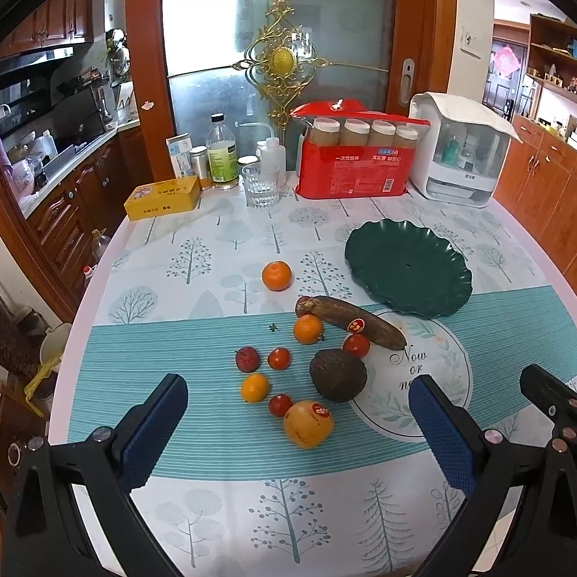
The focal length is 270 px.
Which direction, right or left, must x grow across the image so that the dark avocado gets a smaller x than the bottle at pixel column 222, row 153?
left
Suppose the brown banana gets towed away from the bottle at pixel column 222, row 153. Which side of the brown banana is at the back, right or left?
left
If the photo is rotated 180 degrees, on which side of the reddish lychee does the dark avocado appear, left or right?
left
